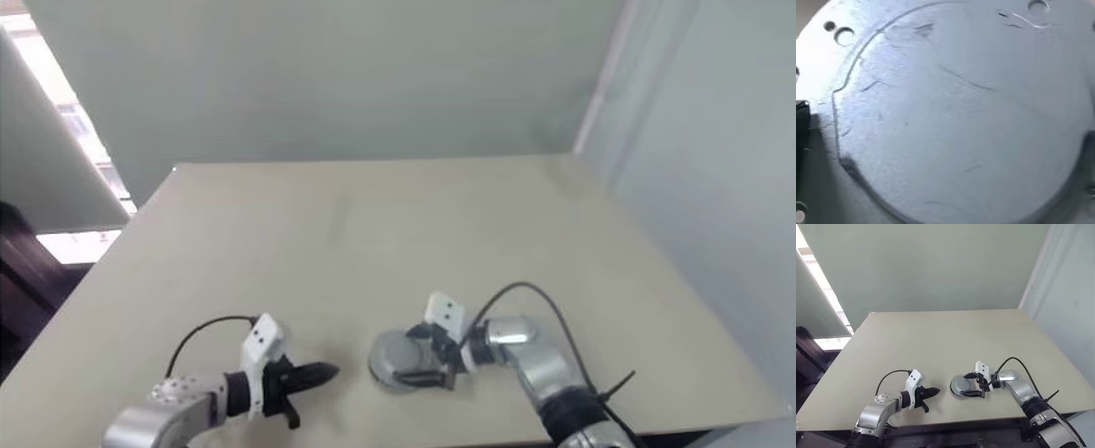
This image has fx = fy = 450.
Operator: the depth at the lid at (x=965, y=120) in centimetres?
Robot: 9.4cm
Operator: the depth at the spot at (x=961, y=177) in centimetres?
Robot: 9.2cm
Operator: the depth at the spot at (x=978, y=204) in centimetres?
Robot: 9.1cm
